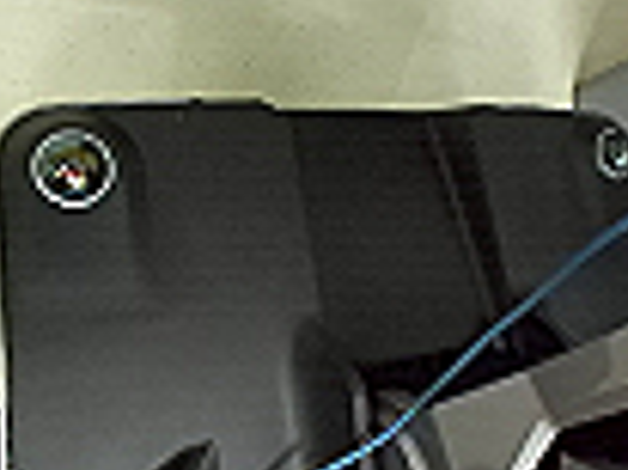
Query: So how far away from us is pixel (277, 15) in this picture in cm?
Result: 80.2
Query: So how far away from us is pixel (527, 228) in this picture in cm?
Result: 53.8
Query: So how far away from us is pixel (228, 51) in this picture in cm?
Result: 76.3
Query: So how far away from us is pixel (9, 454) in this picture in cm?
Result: 34.9
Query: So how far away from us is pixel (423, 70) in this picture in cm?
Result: 89.9
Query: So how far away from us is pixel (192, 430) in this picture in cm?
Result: 38.5
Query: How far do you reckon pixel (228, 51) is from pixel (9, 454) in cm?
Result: 57.7
